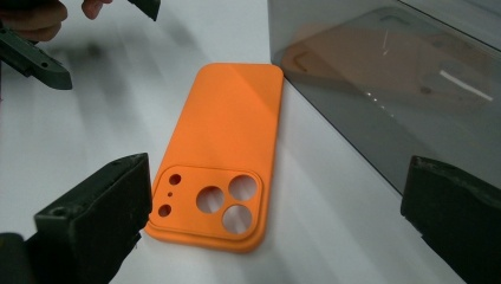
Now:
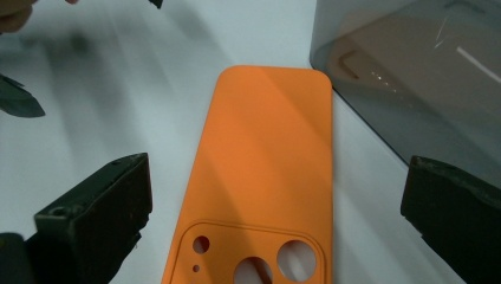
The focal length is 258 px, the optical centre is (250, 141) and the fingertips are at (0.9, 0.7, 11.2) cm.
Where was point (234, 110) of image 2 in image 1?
[207, 94]
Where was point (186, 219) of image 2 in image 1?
[165, 164]
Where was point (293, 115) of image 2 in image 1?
[252, 96]
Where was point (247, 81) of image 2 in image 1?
[219, 73]
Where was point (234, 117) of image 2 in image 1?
[207, 98]
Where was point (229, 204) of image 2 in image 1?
[197, 153]
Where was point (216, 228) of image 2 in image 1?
[186, 169]
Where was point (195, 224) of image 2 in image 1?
[171, 166]
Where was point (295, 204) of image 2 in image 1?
[246, 152]
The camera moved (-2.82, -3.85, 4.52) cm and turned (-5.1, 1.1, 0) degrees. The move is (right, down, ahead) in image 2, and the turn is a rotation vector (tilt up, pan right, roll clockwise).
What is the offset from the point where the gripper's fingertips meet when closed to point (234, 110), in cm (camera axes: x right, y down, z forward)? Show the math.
In image 1: (207, 94)
Lens distortion: small
With the camera's turn undone = (207, 94) rotated by (5.1, -1.1, 0) degrees = (201, 70)
Parallax in y = 70 - 110 = -40 px
Pixels from centre = 70 - 141 = -71 px
Depth = (focal length · move down - pixels from centre · move ahead) / parallax = (258 · (-3.85) - (-71) · 4.52) / (-40) = (-993.3 - (-320.92)) / (-40) = -672.38 / (-40) = 16.8 cm
Right of the camera = (x - centre x) · depth / focal length = (234 - 250) · 16.8 / 258 = -1.0 cm
Down from the camera = (y - centre y) · depth / focal length = (110 - 141) · 16.8 / 258 = -2.0 cm
Offset = (right, down, depth) - fingertips = (-1.0, -2.0, 16.8) - (0.9, 0.7, 11.2) = (-1.9, -2.7, 5.6) cm
If I closed now, would that point be between the fingertips? no
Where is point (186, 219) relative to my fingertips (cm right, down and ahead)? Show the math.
In image 1: (165, 164)
Lens distortion: small
With the camera's turn undone = (165, 164) rotated by (5.1, -1.1, 0) degrees = (160, 141)
Parallax in y = 141 - 219 = -78 px
Pixels from centre = 141 - 141 = 0 px
Depth = (focal length · move down - pixels from centre · move ahead) / parallax = (258 · (-3.85) - 0 · 4.52) / (-78) = (-993.3 - 0) / (-78) = -993.3 / (-78) = 12.7 cm
Right of the camera = (x - centre x) · depth / focal length = (186 - 250) · 12.7 / 258 = -3.2 cm
Down from the camera = (y - centre y) · depth / focal length = (219 - 141) · 12.7 / 258 = 3.8 cm
Offset = (right, down, depth) - fingertips = (-3.2, 3.8, 12.7) - (0.9, 0.7, 11.2) = (-4.1, 3.1, 1.5) cm
If I closed now, would that point be between the fingertips? no
